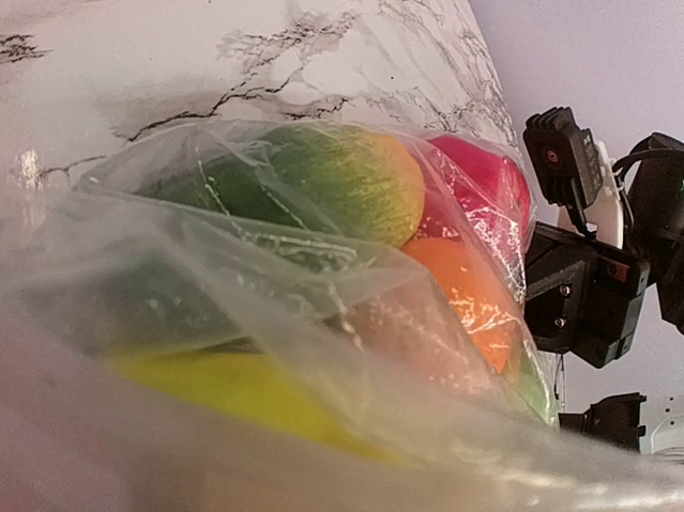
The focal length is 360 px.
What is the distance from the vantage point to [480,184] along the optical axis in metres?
0.140

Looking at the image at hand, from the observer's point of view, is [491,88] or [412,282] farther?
[491,88]

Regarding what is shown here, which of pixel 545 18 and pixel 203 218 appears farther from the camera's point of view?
pixel 545 18

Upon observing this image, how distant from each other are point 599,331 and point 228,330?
202mm

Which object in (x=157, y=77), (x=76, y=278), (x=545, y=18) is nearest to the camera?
(x=76, y=278)

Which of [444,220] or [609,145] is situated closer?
[444,220]

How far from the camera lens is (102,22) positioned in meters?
0.093

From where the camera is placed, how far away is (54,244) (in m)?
0.081

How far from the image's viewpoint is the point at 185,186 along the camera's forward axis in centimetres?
10.5

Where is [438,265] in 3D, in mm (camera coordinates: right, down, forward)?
(30, 3, 112)

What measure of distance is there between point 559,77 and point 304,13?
471 millimetres

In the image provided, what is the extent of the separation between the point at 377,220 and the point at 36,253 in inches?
4.03

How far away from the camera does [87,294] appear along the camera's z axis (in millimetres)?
86

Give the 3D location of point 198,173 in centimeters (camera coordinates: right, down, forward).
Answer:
(-4.6, -2.6, 10.7)

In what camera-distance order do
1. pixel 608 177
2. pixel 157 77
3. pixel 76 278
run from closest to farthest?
1. pixel 76 278
2. pixel 157 77
3. pixel 608 177

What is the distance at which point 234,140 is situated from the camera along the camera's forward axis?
116 mm

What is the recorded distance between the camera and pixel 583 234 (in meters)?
0.185

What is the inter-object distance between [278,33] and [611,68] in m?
0.521

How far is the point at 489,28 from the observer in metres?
0.482

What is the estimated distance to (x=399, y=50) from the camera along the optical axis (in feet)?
0.803

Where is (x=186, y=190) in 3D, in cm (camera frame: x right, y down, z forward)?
(-4.8, -2.0, 10.5)

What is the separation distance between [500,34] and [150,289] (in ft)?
2.034
